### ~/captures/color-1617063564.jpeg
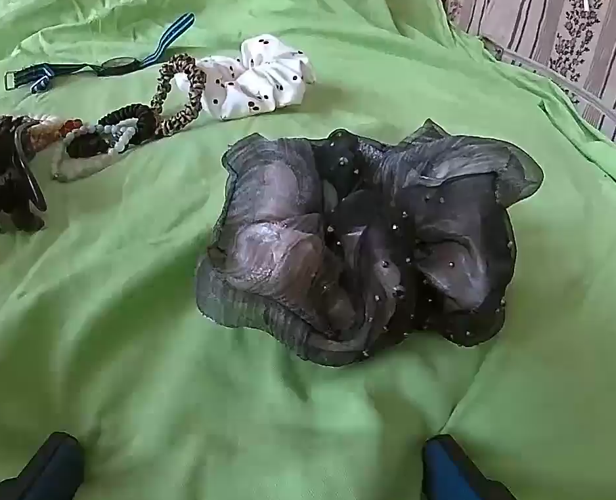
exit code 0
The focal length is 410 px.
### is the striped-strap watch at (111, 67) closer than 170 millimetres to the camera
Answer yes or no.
no

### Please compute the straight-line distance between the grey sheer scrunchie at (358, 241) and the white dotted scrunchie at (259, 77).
183 millimetres

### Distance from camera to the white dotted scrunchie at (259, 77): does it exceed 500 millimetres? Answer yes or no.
no

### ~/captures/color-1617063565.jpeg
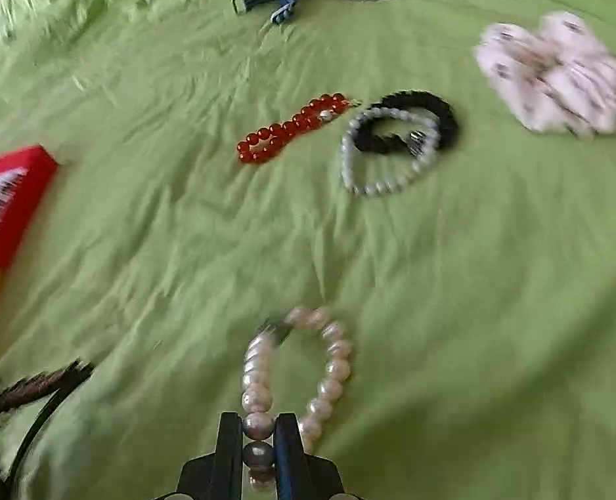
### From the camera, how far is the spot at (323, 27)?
296 millimetres

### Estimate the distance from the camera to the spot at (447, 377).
142 millimetres

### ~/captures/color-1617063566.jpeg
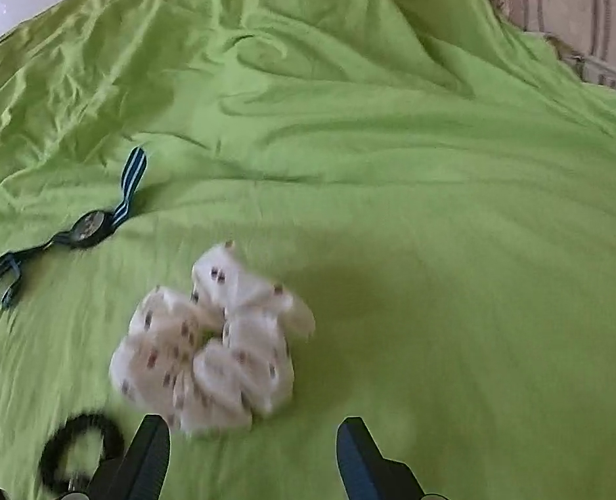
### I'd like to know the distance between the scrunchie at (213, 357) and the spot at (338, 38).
254 millimetres

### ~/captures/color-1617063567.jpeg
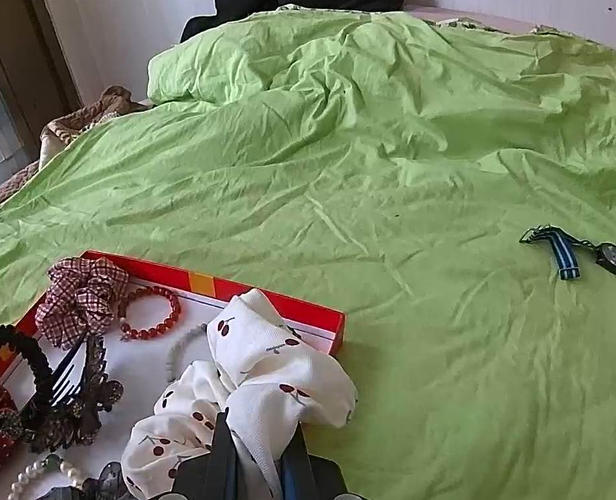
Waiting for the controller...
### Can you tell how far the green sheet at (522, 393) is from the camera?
249 millimetres

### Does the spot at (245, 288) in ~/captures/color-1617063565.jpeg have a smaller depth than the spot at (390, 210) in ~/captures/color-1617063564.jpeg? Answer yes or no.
no

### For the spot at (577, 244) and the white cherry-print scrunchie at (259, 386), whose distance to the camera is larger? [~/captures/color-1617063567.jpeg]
the spot at (577, 244)

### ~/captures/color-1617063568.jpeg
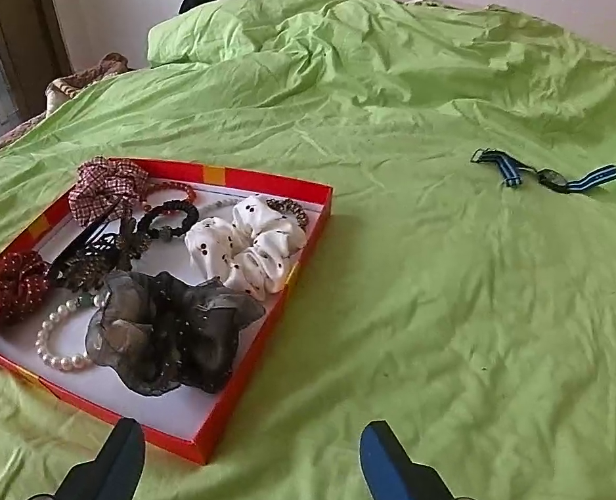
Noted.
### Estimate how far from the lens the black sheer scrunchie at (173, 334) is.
210 millimetres

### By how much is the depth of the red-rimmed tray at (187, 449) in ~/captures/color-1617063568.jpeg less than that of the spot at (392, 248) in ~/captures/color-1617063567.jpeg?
190 millimetres

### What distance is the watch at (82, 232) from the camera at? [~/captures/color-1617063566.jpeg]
312 millimetres

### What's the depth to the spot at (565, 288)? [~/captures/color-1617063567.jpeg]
323 millimetres

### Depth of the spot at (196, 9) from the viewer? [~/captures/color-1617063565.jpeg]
375 millimetres

